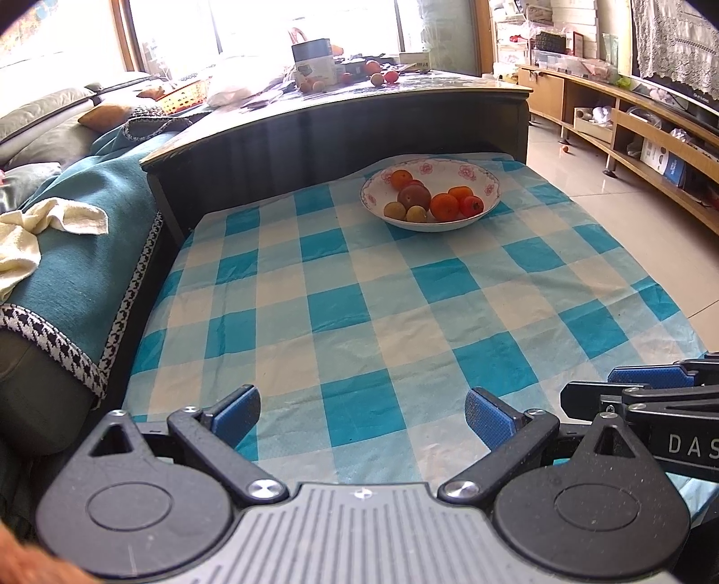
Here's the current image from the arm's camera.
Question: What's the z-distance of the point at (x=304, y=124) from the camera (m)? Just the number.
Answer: 0.433

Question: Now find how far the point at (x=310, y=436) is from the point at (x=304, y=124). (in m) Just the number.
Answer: 0.421

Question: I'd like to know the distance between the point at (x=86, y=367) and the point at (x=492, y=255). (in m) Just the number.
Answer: 0.457

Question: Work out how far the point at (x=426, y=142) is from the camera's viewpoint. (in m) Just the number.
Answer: 0.491

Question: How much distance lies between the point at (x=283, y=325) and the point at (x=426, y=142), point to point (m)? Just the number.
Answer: 0.382

